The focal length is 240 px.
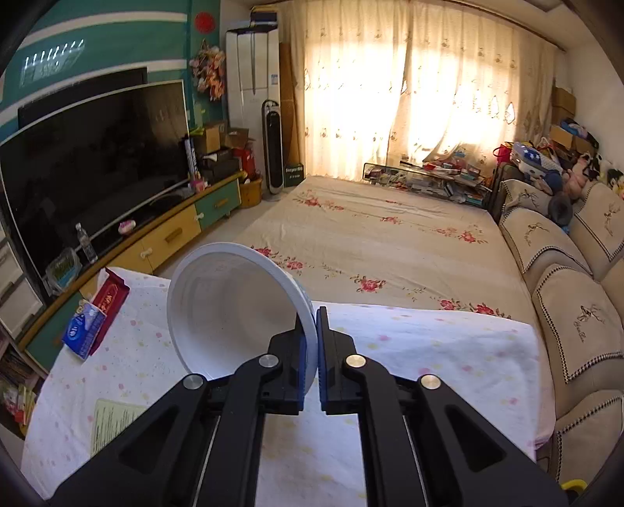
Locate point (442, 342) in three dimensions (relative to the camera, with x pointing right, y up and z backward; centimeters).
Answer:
(13.4, -8.8, -20.5)

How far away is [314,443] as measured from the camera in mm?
154

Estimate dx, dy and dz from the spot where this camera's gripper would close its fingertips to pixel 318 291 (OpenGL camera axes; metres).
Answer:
(0.034, -0.118, -0.909)

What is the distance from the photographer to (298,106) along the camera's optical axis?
2.248 meters

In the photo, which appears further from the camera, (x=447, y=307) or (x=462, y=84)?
(x=462, y=84)

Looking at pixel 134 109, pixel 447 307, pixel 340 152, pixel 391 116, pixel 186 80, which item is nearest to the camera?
pixel 447 307

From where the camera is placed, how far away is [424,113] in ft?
6.161

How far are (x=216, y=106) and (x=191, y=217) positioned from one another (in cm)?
123.8

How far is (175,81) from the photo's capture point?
1224mm

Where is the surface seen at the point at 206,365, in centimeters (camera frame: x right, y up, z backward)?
(-6.3, -6.7, -12.6)

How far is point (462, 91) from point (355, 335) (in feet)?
8.405

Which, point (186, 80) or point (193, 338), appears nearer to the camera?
point (193, 338)

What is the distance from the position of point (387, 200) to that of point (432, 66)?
1.512m

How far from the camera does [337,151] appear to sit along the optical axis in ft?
7.933

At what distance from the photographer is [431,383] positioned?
64 millimetres

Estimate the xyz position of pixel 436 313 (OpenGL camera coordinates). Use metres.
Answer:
(0.145, -0.066, -0.243)

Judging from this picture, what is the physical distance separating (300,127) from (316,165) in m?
0.478

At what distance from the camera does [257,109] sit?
1893 mm

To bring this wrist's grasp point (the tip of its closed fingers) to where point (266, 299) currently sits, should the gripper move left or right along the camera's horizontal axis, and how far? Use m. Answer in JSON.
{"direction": "left", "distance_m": 0.028}

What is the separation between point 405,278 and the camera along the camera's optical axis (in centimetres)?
109.1

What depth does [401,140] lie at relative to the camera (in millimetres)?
2166

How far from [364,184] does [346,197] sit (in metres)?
0.420

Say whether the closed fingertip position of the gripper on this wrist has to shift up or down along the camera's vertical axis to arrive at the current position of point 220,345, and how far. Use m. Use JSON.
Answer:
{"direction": "down", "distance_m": 0.021}

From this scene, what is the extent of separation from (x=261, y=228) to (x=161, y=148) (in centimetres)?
99.4

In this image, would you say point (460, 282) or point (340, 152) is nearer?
point (460, 282)

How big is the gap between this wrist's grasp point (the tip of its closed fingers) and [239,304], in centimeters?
4.9

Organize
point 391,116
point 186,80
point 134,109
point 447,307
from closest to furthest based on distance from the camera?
point 447,307, point 134,109, point 186,80, point 391,116
